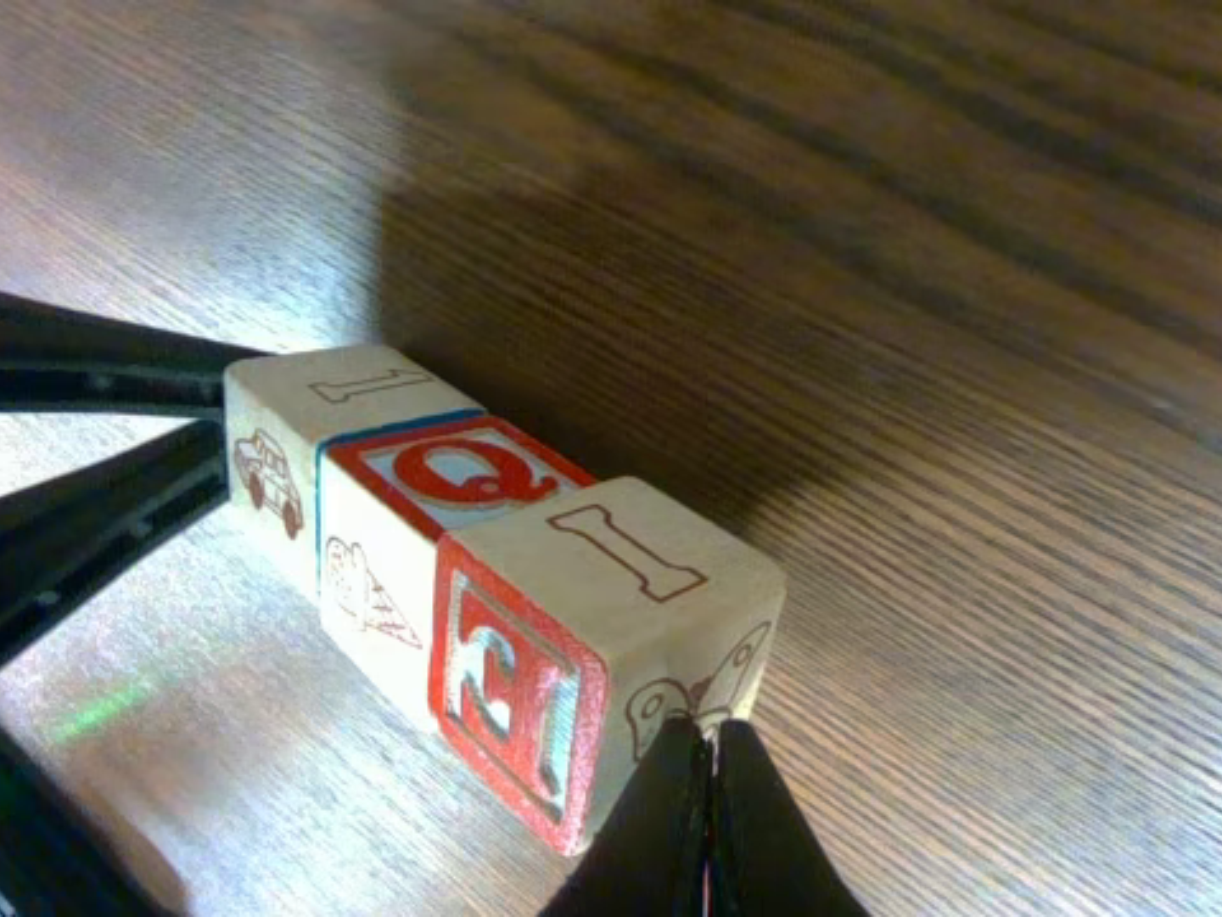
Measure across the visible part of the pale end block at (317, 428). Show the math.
Real size ~ 3.6 cm
Edge pixels: (240, 511), (391, 349)
Size in the image = sqrt((391 - 240)**2 + (511 - 349)**2) = 221 px
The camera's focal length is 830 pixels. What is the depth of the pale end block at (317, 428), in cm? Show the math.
Distance = focal length * real size / size in the image = 830 * 3.6 / 221 = 13.5 cm
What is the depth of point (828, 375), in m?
0.111
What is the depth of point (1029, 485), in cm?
10.2
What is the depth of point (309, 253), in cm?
15.8
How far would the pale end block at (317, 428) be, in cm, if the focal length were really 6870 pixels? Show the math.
Distance = focal length * real size / size in the image = 6870 * 3.6 / 221 = 111.9 cm
